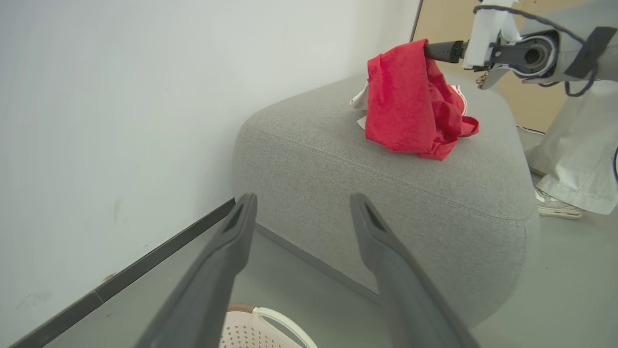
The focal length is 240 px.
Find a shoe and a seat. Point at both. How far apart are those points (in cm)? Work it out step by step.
Shoe: at (552, 208), depth: about 74.5 cm
Seat: at (386, 193), depth: about 34.2 cm
Gap across the image: about 70.7 cm
Depth gap = 74.5 - 34.2 = 40.3 cm
Straight-line distance = sqrt(gap across the image^2 + depth gap^2) = sqrt(70.7^2 + 40.3^2) = 81.4 cm
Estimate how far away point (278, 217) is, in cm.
46.6
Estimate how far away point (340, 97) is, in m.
0.55
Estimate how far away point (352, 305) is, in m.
0.50
